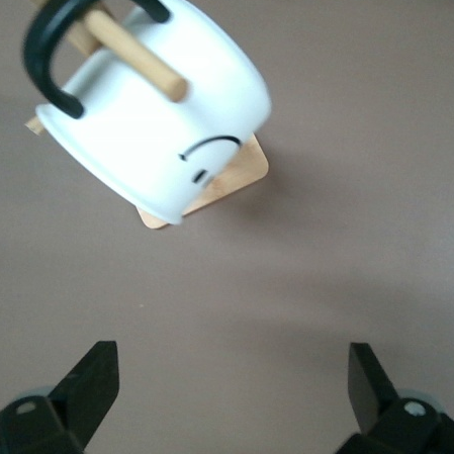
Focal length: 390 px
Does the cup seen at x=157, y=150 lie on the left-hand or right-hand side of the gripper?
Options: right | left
left
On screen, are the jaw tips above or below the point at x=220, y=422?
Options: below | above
above
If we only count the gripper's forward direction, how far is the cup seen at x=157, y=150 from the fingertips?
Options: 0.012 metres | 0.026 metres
0.026 metres
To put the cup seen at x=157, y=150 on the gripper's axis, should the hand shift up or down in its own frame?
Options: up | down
up
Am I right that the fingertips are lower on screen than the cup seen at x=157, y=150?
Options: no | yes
yes
